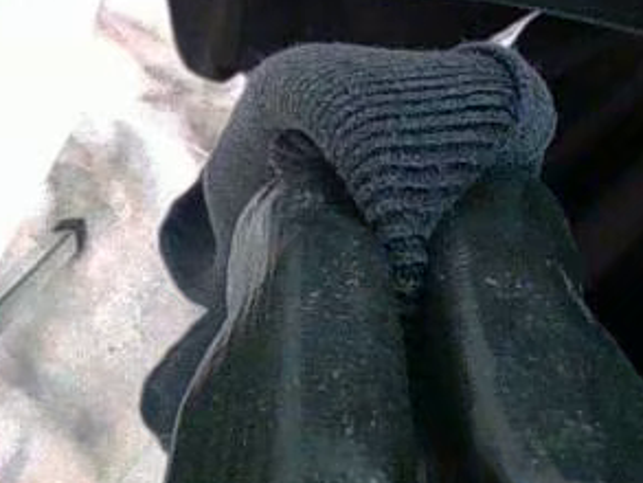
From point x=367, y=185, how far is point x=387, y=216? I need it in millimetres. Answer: 3
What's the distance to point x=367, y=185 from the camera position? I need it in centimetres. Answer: 7.3
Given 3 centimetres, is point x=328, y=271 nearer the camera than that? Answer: No.
